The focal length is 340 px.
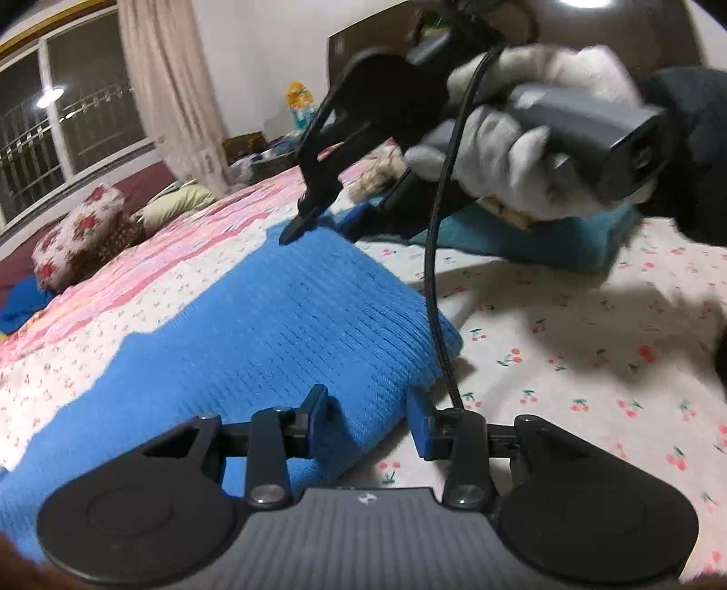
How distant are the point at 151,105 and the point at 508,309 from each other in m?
2.305

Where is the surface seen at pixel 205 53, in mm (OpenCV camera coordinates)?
(-1149, -1865, 1666)

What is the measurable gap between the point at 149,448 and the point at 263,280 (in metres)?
0.147

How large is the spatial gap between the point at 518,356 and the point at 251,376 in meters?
0.159

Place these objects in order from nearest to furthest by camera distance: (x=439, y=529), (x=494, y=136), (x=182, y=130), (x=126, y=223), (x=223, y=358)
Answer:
(x=439, y=529) < (x=494, y=136) < (x=223, y=358) < (x=126, y=223) < (x=182, y=130)

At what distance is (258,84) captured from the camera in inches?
70.76

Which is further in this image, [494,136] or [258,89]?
[258,89]

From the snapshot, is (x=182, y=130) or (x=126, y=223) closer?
(x=126, y=223)

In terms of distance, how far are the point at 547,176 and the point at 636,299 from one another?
166 millimetres

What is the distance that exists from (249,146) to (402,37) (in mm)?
1239

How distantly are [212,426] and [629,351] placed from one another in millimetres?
227

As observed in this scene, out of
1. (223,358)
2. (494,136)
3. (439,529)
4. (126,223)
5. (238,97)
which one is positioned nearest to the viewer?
(439,529)

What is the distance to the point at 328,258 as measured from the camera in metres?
0.200

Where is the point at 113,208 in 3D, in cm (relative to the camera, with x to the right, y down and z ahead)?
(-121.2, -50.7, 123.0)

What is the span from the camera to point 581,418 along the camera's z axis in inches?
5.73

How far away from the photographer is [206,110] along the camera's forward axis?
175.5 cm

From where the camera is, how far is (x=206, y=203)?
1494mm

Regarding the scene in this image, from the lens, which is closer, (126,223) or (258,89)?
(126,223)

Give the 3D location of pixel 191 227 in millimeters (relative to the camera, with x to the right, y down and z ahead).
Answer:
(-466, -234, 798)

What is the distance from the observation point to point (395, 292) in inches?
7.21

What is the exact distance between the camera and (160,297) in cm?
43.6

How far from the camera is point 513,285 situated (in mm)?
254

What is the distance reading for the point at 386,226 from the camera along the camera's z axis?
225mm
